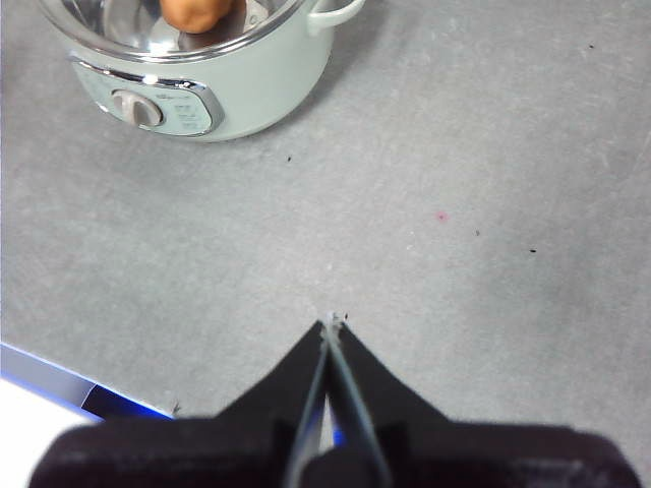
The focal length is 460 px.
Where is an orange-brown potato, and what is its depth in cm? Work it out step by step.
Pixel: (190, 15)
Endpoints: (164, 16), (223, 16)
Size in pixels = 223 - 164 = 59 px
Real size ≈ 4.9 cm
Depth = focal length · real size / size in pixels = 460 · 4.9 / 59 = 38.2 cm
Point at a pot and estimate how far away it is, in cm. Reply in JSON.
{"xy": [222, 83], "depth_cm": 35.6}
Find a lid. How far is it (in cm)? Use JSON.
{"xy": [127, 29], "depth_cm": 42.0}
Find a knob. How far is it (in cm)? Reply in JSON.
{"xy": [138, 111], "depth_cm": 36.5}
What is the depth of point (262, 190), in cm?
44.8
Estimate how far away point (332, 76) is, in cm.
48.5
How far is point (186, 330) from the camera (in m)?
0.409
